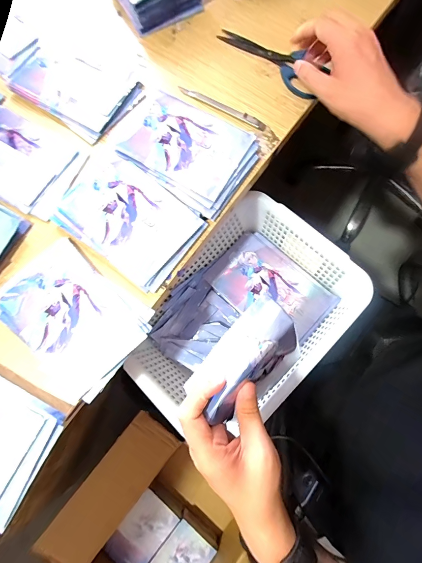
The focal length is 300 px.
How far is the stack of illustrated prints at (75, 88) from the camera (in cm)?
47.3
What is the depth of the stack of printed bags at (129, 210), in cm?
41.0
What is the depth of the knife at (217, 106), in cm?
45.5
